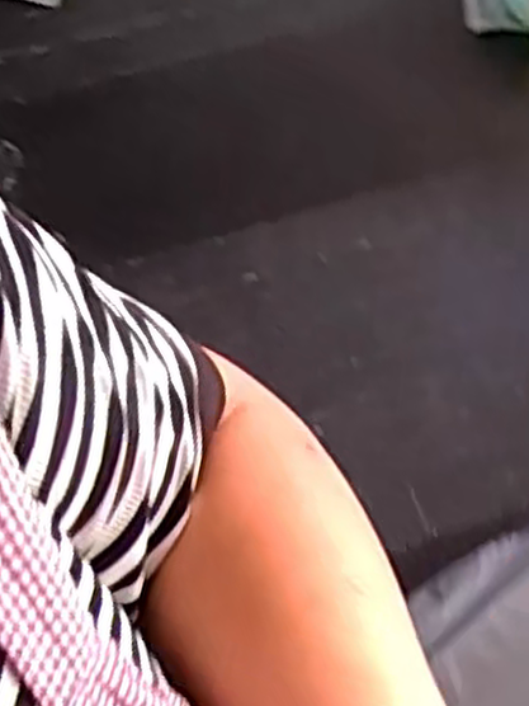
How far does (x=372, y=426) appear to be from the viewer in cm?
61.4

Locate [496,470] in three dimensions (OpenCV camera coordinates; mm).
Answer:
(137, 69, 586)

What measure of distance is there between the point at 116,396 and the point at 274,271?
34.0 centimetres

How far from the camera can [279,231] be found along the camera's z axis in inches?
27.16

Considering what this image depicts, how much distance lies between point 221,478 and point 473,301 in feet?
1.035

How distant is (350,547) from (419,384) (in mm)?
268

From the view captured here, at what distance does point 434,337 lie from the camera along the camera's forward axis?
645 mm

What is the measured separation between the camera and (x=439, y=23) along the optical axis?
780 millimetres

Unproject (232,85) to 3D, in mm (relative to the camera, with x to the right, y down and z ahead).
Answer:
(-23, -199, 776)

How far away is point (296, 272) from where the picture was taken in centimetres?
67.3

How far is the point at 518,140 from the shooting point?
28.60 inches

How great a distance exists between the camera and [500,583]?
503mm

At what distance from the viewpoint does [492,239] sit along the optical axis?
677mm

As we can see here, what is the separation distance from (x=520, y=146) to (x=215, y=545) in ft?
1.498

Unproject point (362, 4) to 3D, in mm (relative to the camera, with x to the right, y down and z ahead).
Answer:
(76, -265, 793)

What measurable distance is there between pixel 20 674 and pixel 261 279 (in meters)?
0.425

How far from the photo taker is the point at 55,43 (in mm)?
787

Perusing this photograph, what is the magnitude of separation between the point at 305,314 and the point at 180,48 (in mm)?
257
